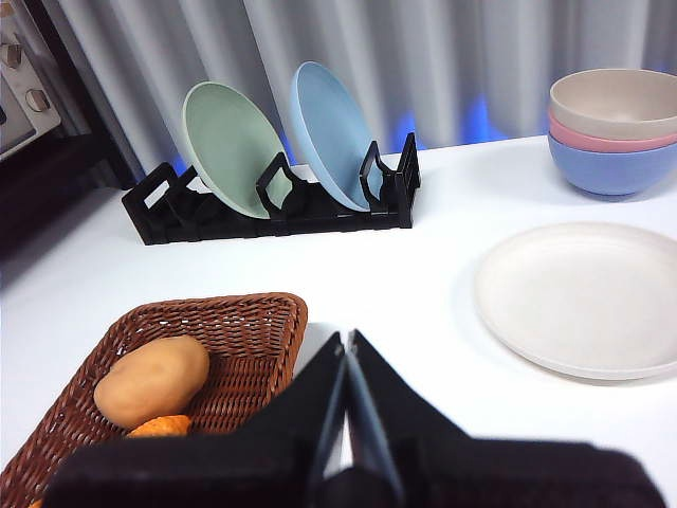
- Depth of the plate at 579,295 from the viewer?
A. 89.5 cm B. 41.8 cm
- B
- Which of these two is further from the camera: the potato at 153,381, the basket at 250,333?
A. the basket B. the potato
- A
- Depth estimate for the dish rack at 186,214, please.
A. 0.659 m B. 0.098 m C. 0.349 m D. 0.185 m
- A
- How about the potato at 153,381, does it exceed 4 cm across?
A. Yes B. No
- A
